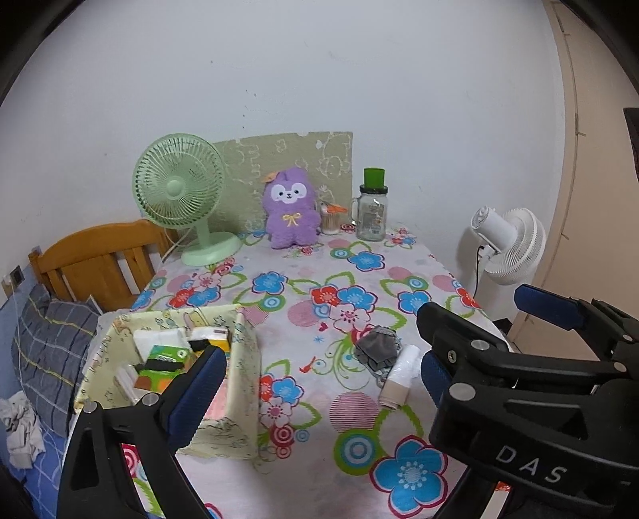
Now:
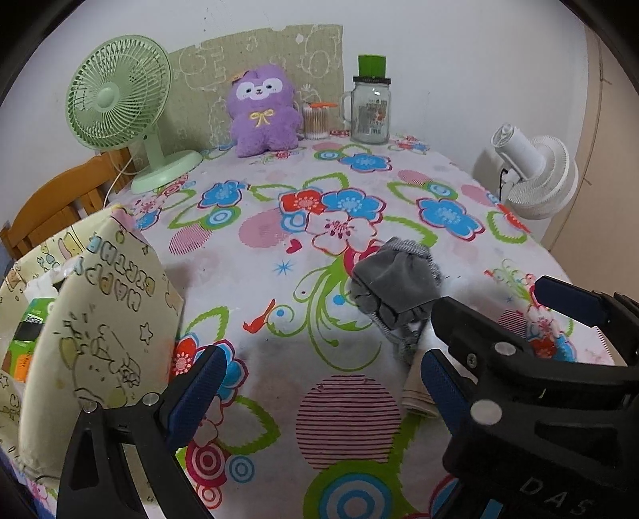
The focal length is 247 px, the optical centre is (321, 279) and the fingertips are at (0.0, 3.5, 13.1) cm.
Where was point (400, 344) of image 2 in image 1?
[378, 377]
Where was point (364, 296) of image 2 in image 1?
[361, 355]
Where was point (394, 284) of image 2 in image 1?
[376, 349]
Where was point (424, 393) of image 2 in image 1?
[390, 398]
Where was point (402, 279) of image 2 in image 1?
[380, 347]
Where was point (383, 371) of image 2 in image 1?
[370, 390]
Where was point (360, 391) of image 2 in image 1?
[360, 399]
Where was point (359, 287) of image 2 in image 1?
[358, 350]
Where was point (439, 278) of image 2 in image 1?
[399, 346]
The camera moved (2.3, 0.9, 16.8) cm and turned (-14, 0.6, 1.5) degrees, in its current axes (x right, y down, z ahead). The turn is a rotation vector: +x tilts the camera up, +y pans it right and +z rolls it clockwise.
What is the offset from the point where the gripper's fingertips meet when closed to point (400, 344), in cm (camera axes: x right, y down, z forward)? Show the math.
Same point in image 1: (378, 377)
Lens distortion: too large to triangulate
Depth ≈ 14.6 cm
Right of the camera ≈ 4.9 cm
Down from the camera ≈ 4.1 cm
From the fingertips = (right, down, depth) − fingertips = (4.9, 4.1, 14.6) − (0.0, 3.5, 13.1) = (4.9, 0.6, 1.5) cm
Between the fingers? maybe
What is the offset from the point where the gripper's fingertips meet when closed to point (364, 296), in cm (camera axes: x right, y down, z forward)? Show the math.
Same point in image 1: (361, 355)
Lens distortion: small
With the camera's turn undone = (361, 355) rotated by (14, -0.6, -1.5) degrees = (358, 291)
Parallax in x = 358 − 364 = -6 px, too small to triangulate
Depth ≈ 15.5 cm
Right of the camera = (x − centre x) × depth ÷ focal length = (364 − 321) × 15.5 ÷ 247 = 2.7 cm
Down from the camera = (y − centre y) × depth ÷ focal length = (296 − 279) × 15.5 ÷ 247 = 1.1 cm
From the fingertips = (right, down, depth) − fingertips = (2.7, 1.1, 15.5) − (0.0, 3.5, 13.1) = (2.7, -2.4, 2.4) cm
Between the fingers? no
